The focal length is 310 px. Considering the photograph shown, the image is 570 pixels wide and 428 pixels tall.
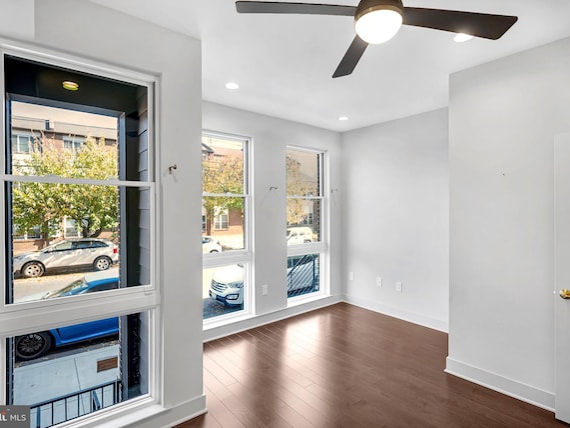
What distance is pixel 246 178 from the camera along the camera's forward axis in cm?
411

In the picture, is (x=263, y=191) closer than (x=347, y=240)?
Yes

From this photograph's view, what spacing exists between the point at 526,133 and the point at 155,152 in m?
2.86

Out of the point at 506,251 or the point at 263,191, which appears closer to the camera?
the point at 506,251

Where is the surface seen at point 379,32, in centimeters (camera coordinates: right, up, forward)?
(38, 73, 126)

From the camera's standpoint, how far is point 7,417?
1756 millimetres

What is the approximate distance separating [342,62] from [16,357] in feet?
8.34

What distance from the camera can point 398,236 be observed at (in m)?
4.42

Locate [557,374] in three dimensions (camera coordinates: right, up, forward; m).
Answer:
(1.97, -1.16, 2.30)

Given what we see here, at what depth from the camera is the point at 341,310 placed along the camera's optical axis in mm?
4740

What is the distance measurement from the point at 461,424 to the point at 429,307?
1989 mm

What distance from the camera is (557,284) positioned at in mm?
2321

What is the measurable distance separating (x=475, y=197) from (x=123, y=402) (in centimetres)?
322

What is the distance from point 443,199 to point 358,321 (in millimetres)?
1934

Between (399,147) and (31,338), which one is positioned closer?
(31,338)

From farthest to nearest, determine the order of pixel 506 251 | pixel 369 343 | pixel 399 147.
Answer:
pixel 399 147 → pixel 369 343 → pixel 506 251

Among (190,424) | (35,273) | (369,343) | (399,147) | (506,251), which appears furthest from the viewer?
(399,147)

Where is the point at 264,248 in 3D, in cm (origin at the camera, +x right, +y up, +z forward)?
(-28, -46, 418)

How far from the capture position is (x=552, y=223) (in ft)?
7.85

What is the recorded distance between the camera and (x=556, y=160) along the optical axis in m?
2.33

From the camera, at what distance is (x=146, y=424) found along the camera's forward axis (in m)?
2.09

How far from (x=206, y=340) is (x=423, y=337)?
257 cm

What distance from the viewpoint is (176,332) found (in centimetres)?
223
